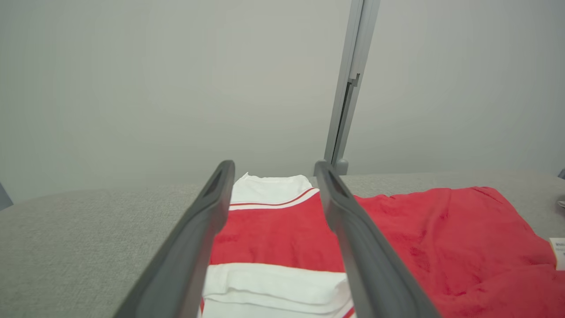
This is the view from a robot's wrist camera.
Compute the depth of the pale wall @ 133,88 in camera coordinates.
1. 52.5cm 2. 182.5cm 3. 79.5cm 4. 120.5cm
1
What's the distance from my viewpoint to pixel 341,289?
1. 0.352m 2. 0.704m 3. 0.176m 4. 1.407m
3
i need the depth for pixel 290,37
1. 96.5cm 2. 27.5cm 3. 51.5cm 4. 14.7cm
3
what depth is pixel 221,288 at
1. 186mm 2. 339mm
1
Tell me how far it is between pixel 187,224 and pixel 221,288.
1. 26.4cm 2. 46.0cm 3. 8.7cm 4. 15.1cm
4
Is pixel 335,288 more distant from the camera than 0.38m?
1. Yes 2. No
2
